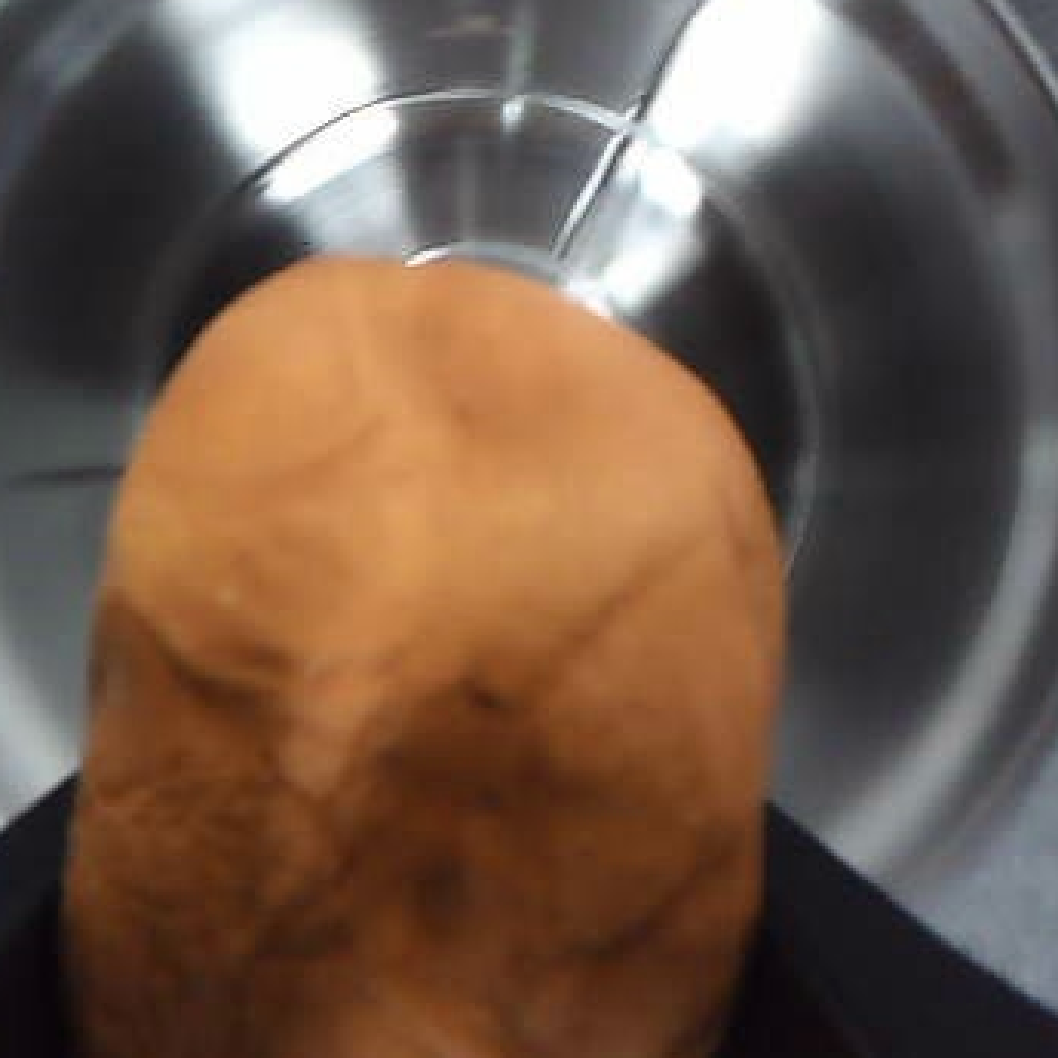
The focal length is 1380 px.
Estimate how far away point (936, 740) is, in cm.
16.2
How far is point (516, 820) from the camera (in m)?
0.085
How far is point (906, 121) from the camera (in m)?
0.165
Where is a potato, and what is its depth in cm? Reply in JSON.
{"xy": [430, 709], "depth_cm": 8.6}
